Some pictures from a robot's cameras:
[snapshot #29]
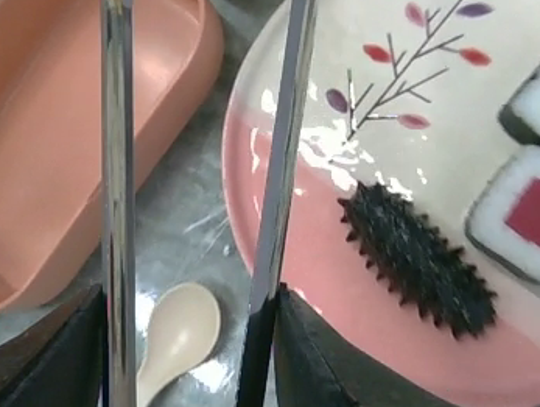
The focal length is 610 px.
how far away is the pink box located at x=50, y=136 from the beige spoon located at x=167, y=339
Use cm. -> 12.2 centimetres
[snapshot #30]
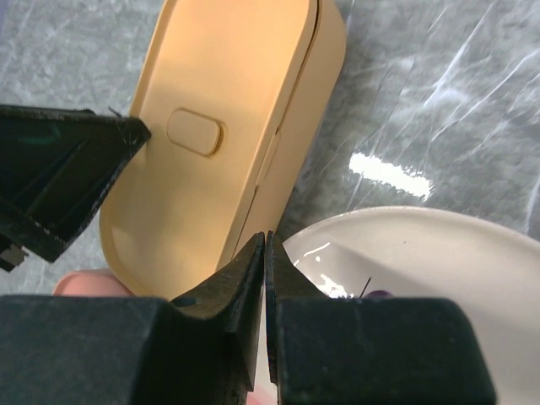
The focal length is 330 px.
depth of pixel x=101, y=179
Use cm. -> 16.9 centimetres
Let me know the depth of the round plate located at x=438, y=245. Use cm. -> 15.3 centimetres
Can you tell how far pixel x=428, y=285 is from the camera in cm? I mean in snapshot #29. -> 24.1 centimetres
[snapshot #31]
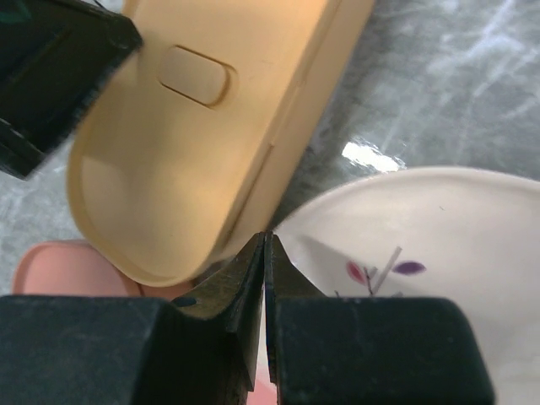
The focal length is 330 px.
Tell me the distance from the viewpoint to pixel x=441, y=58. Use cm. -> 14.9 centimetres
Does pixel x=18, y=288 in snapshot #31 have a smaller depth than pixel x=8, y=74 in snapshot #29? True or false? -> True
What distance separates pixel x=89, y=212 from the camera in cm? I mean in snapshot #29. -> 26.2 centimetres
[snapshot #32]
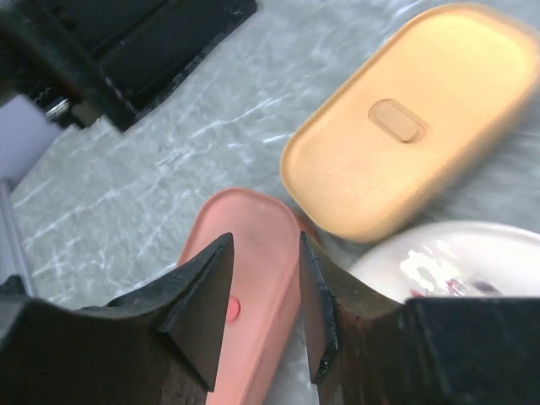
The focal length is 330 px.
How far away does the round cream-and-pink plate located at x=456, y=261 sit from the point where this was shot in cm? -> 23.6 centimetres
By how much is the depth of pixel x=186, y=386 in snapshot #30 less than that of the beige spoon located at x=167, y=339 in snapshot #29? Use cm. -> 23.5 centimetres
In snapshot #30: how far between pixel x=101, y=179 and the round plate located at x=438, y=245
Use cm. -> 16.9 centimetres
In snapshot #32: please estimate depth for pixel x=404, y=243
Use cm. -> 25.1 centimetres
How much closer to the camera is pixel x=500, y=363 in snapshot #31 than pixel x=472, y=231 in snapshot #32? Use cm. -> 9.9 centimetres
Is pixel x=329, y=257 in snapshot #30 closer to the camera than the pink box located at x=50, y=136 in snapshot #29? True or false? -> True
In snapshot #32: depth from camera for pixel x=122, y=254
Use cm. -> 39.5 centimetres
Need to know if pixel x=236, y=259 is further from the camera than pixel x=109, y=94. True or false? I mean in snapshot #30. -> False
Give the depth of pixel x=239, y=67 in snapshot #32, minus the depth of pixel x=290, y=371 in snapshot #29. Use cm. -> 27.5 centimetres
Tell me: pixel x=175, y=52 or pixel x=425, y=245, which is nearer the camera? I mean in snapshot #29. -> Pixel x=425, y=245
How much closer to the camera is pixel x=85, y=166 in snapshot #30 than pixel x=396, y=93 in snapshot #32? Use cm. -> 8.3 centimetres
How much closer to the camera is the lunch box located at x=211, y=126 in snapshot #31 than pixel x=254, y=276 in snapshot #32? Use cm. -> 11.4 centimetres
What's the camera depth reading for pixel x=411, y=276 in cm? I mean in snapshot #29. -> 24.3 centimetres
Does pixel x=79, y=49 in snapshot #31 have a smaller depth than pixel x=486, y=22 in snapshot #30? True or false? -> True
